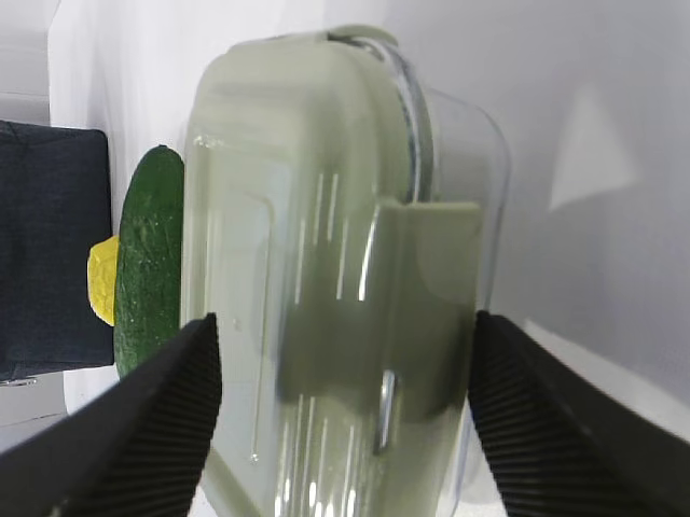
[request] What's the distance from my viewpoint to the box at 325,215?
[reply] 4.3 inches
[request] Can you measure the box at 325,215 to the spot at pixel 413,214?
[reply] 0.7 inches
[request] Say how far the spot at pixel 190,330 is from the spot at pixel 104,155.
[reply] 17.8 inches
